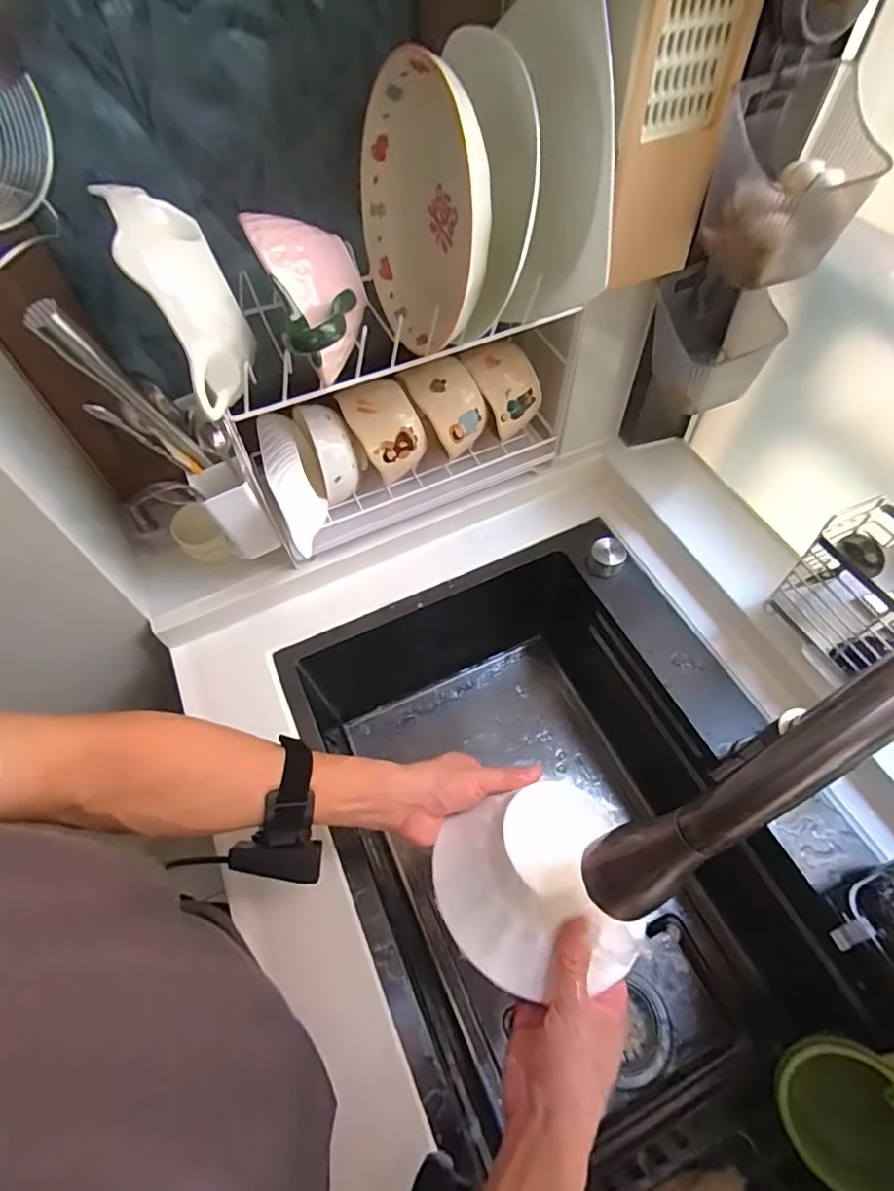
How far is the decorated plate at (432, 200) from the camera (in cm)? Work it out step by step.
Edge pixels: (423, 46), (421, 357)
Physical size ≈ 26.0 cm
Apparent size = √((423 − 421)² + (357 − 46)²) = 311 px
Focal length ≈ 570 px
Depth = focal length × physical size / apparent size = 570 × 26.0 / 311 = 47.7 cm
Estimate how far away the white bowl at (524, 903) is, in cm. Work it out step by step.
Edge pixels: (536, 782), (598, 995)
Physical size ≈ 17.1 cm
Apparent size = √((598 − 536)² + (995 − 782)²) = 222 px
Depth = focal length × physical size / apparent size = 570 × 17.1 / 222 = 43.9 cm
